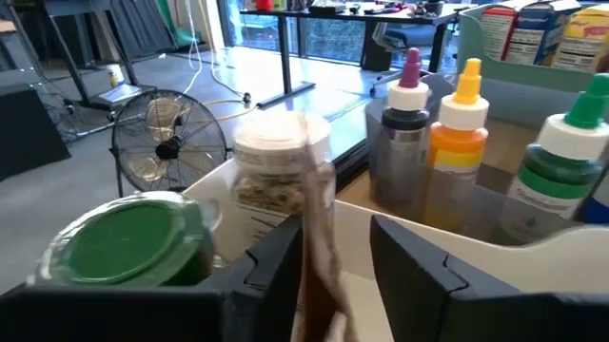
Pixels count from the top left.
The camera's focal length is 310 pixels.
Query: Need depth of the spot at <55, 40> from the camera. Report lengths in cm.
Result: 239.9 cm
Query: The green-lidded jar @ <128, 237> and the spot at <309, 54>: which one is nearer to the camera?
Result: the green-lidded jar @ <128, 237>
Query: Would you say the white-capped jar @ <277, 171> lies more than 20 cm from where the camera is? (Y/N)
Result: N
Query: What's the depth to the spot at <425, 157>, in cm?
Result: 23.4 cm
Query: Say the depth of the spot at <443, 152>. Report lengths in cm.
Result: 20.0 cm
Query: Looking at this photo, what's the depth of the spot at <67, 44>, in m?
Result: 3.223 m
